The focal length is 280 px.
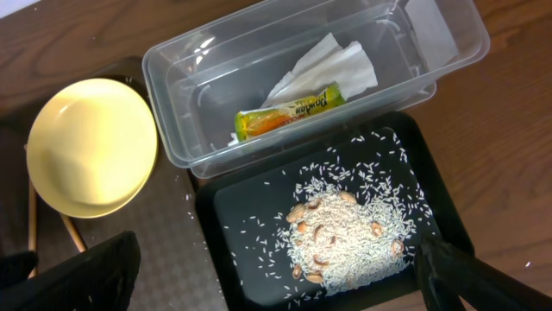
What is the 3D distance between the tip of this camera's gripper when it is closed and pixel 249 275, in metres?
0.272

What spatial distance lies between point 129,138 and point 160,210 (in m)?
0.109

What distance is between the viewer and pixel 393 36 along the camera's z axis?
363 millimetres

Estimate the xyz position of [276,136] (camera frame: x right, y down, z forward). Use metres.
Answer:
(0.003, -0.019, 0.300)

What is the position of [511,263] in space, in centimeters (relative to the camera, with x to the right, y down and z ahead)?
(27.3, 12.4, 31.7)

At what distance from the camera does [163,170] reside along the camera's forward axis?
0.373 m

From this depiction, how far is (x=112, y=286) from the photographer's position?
0.267ft

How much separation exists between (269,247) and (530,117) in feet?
1.158

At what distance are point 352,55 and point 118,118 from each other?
323mm

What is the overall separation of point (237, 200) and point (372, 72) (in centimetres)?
22.8

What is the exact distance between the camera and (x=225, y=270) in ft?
1.118

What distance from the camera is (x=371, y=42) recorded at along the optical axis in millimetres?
364

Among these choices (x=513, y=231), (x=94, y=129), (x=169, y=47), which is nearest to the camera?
(x=169, y=47)

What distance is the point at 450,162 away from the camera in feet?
1.108

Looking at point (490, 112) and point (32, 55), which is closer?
point (490, 112)

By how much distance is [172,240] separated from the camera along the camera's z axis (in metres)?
0.361

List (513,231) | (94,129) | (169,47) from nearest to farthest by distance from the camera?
(169,47) → (513,231) → (94,129)

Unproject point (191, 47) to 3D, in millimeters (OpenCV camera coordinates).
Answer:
(-89, -115, 302)

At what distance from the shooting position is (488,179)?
331 mm

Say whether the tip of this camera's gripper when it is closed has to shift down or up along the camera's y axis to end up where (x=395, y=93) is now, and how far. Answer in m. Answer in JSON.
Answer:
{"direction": "up", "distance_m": 0.100}

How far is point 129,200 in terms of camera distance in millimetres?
360

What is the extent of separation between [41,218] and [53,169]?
0.222 feet

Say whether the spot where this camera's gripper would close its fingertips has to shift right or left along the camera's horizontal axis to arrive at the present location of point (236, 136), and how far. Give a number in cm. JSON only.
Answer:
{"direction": "left", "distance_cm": 4.4}

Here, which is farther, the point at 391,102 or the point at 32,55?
the point at 32,55

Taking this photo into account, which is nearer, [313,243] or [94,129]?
[313,243]

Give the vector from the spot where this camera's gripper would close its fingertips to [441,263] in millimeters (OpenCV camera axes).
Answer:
(49, -3, -14)

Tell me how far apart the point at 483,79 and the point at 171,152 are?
381 millimetres
